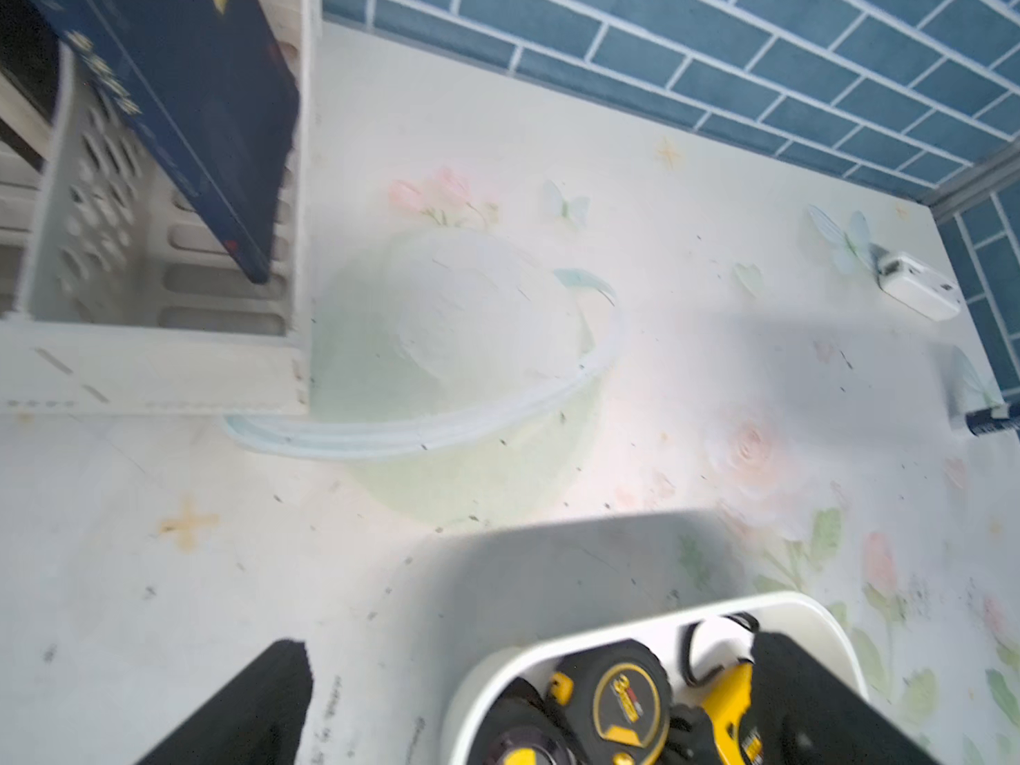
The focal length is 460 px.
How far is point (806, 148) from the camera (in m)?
0.56
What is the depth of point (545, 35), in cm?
37.7
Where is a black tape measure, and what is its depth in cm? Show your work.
Location: (609, 694)
Edges: (547, 702), (669, 702)
Size in the image = 669 - 547 = 122 px
Physical size: about 6.7 cm
Depth = focal length * physical size / size in the image = 460 * 6.7 / 122 = 25.3 cm
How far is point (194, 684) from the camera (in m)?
0.20
